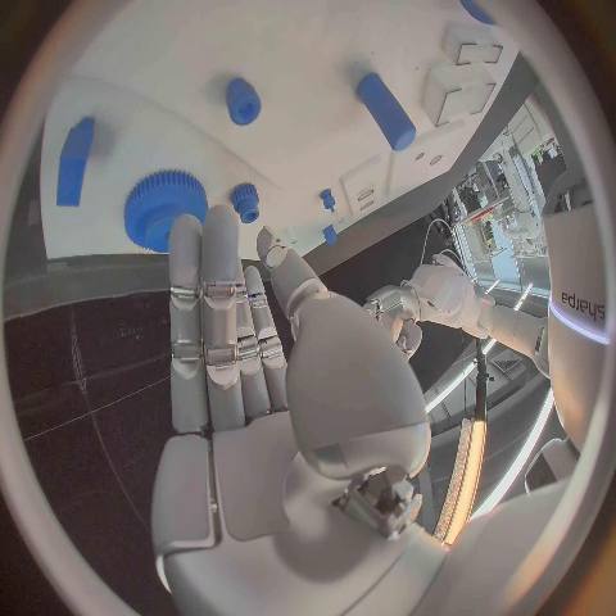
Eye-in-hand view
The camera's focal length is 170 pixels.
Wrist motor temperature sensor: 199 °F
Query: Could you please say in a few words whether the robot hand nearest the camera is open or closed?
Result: It is open.
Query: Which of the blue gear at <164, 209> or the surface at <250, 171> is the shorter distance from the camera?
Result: The blue gear at <164, 209>.
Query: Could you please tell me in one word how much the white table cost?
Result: Unknown
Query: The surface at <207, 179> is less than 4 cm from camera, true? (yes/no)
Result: No.
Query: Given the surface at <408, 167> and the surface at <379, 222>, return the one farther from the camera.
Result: The surface at <379, 222>.
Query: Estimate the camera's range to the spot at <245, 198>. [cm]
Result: ~12.5 cm.
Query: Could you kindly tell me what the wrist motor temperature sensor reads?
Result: The wrist motor temperature sensor reads 199 °F.
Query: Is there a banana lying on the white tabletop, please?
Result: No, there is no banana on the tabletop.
